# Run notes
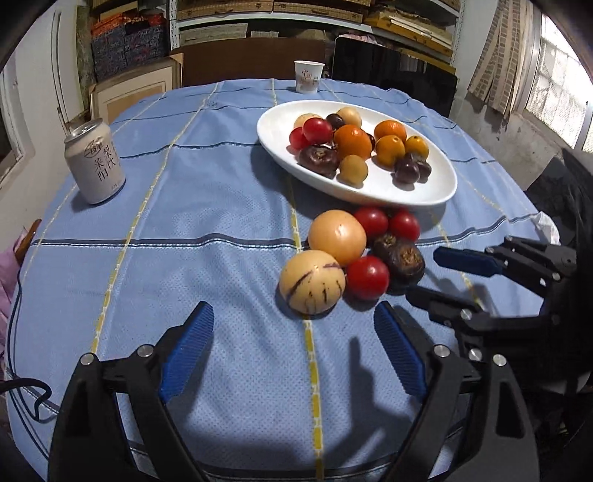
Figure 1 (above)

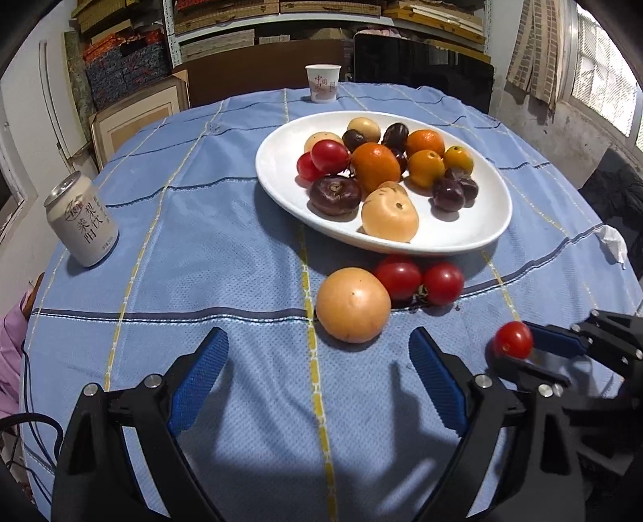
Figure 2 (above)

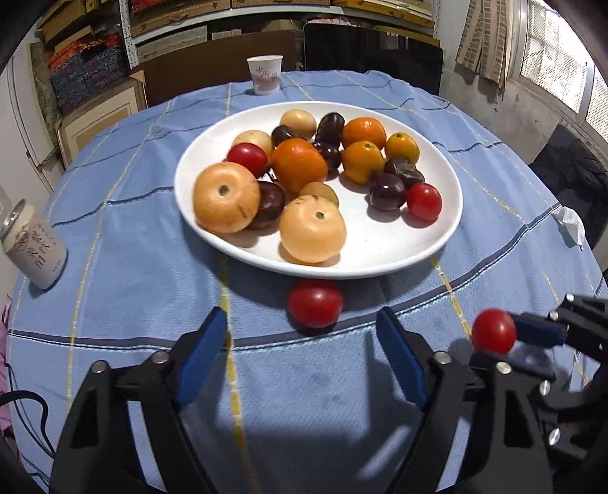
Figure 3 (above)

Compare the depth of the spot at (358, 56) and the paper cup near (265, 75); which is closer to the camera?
paper cup near (265, 75)
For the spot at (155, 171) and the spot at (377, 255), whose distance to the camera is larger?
spot at (155, 171)
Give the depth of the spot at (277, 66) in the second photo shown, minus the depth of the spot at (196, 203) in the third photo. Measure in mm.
815
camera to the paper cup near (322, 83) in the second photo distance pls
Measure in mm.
400
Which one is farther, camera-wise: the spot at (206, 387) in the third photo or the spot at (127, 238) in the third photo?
spot at (127, 238) in the third photo
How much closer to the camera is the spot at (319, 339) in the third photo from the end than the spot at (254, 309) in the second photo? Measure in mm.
24
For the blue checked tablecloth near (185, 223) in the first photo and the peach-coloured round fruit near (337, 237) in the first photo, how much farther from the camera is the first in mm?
29
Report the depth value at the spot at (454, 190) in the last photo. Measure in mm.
167
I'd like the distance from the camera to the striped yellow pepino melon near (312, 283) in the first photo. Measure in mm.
127
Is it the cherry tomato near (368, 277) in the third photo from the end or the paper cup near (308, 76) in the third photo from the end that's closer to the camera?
cherry tomato
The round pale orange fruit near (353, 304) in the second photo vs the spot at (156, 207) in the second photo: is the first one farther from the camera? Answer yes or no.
no
